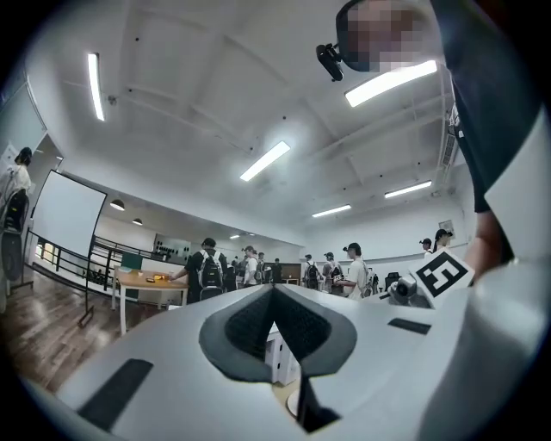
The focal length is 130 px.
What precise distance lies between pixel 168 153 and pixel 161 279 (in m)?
3.060

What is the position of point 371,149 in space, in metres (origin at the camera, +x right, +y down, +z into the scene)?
(2.181, -1.590, 2.274)

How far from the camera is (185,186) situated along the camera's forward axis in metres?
2.902

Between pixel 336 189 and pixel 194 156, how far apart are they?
4190mm

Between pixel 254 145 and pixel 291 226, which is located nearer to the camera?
pixel 254 145

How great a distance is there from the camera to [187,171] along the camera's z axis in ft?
9.790

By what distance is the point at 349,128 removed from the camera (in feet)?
6.632

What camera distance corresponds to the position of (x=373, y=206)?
3.899 m

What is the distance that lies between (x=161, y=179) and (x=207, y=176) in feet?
4.097

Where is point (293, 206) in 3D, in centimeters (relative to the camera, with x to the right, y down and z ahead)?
(76.3, -56.2, 491.2)

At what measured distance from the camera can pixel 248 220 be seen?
405.7 cm

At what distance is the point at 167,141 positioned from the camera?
2.439 metres

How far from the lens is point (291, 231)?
542.4 cm

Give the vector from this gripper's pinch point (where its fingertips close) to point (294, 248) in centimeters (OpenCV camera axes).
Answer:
(102.0, 125.2, 593.6)

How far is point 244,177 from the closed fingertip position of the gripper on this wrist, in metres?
2.634

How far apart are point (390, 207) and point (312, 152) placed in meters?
3.548

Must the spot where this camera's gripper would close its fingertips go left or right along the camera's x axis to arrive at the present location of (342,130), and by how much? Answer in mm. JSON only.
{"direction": "right", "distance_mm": 1360}

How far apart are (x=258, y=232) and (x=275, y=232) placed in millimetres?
754

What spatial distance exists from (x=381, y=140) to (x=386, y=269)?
3902 millimetres

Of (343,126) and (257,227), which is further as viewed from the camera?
(257,227)

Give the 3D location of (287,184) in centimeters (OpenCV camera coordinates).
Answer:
(42.2, -109.7, 384.4)

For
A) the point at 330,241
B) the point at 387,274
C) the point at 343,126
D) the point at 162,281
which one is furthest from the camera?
the point at 330,241

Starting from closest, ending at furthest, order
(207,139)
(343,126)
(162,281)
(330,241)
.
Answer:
(162,281)
(343,126)
(207,139)
(330,241)

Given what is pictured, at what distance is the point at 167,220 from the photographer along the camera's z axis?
219.11 inches

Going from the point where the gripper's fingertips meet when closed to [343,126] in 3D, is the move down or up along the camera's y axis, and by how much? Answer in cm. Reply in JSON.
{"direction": "up", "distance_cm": 188.6}

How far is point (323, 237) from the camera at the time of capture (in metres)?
5.322

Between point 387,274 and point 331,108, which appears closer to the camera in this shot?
point 331,108
